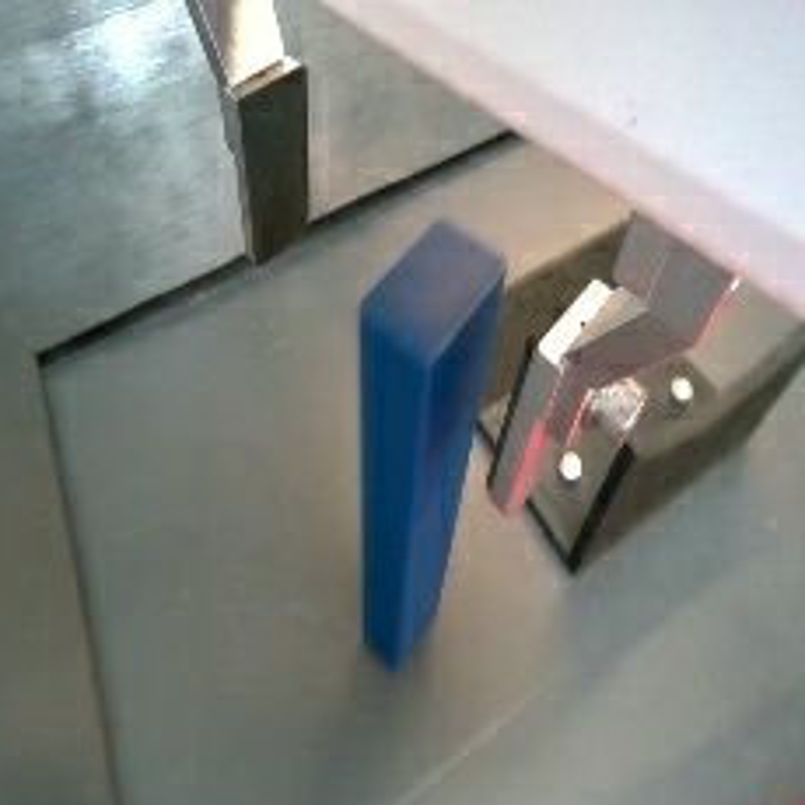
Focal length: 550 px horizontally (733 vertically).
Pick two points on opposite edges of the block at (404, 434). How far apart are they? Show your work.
Real span ~ 13.6 cm
Edges: (364, 628), (448, 224)
Span in pixels = sqrt((448 - 364)**2 + (628 - 224)**2) = 413 px
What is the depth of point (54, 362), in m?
0.324
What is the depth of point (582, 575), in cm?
25.6
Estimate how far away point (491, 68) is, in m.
0.075
